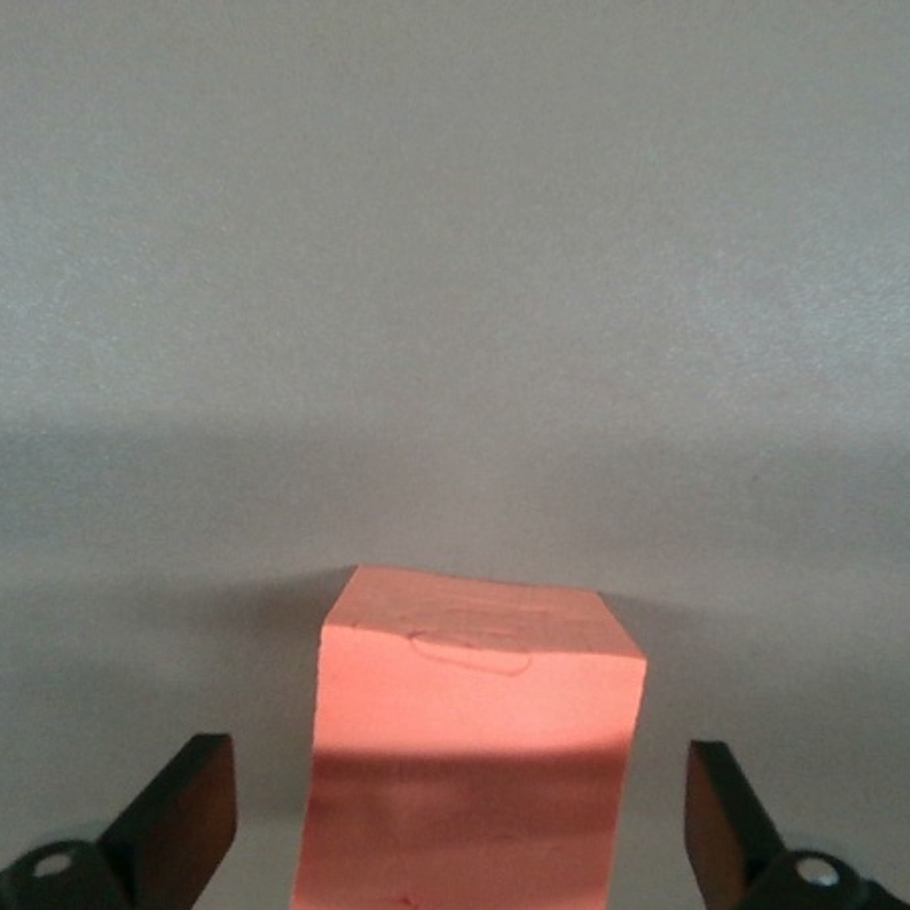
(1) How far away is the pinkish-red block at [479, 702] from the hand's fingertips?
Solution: 30 millimeters.
